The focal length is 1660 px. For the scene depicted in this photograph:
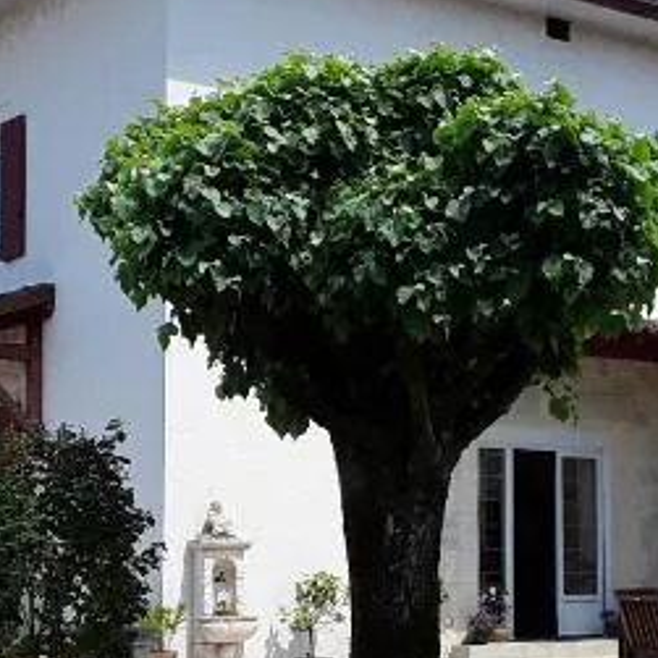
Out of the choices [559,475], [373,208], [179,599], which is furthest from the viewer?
[559,475]

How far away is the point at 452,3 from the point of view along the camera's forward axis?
1540 cm

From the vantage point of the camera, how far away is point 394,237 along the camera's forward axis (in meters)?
7.78

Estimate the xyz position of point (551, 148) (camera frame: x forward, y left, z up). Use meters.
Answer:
(7.81, -1.04, 0.84)

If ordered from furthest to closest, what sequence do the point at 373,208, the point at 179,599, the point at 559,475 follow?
the point at 559,475, the point at 179,599, the point at 373,208

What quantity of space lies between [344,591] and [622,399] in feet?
13.8

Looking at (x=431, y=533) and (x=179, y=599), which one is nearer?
(x=431, y=533)

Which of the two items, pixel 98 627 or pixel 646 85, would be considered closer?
pixel 98 627

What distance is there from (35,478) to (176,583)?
15.4 feet

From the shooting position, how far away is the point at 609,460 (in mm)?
16380

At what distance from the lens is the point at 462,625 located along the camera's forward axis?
15.0 metres

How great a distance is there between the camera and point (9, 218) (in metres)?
15.8

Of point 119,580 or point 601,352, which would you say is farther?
point 601,352

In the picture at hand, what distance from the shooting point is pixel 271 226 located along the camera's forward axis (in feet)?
26.2

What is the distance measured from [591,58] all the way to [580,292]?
8.94 meters

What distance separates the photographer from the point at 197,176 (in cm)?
816

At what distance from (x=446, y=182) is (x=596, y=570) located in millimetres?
8911

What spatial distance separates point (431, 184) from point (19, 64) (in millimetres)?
8946

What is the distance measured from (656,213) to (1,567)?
3.66 metres

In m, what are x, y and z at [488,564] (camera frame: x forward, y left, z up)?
(15.39, -1.50, -2.21)

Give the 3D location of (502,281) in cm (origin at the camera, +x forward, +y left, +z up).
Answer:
(787, -82, 22)

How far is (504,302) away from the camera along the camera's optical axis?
7.85 metres

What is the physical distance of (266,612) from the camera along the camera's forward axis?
1355 cm
